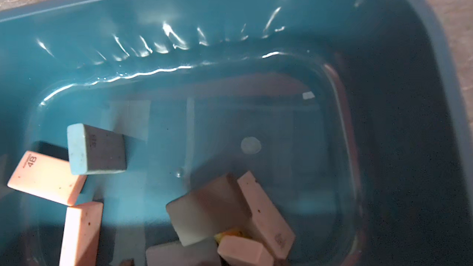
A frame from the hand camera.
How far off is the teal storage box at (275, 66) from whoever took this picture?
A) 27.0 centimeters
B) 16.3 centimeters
B)
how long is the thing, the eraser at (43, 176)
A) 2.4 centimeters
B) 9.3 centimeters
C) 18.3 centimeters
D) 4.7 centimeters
D)
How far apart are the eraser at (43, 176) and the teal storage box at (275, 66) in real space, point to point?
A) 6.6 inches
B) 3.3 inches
A)
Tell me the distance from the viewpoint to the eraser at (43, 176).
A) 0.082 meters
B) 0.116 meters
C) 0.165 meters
C)
